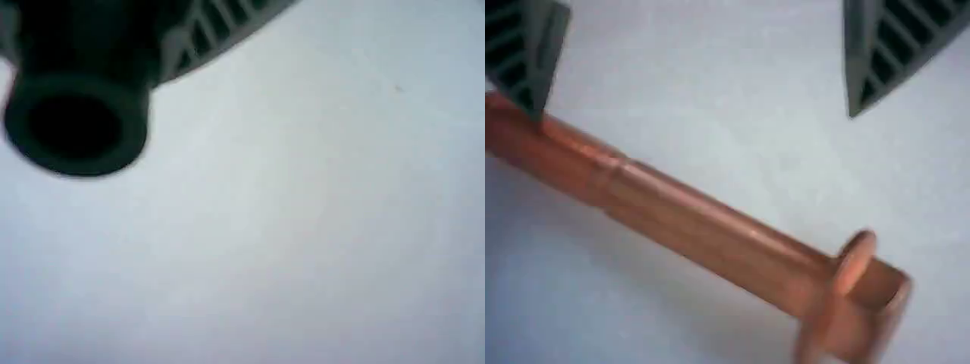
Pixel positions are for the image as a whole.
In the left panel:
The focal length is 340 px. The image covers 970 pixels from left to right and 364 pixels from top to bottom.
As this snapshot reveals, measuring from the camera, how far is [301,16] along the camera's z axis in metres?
0.17

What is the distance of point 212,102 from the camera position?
187 mm

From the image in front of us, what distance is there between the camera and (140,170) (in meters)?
0.20

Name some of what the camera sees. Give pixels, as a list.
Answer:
- black tubular sleeve (77, 133)
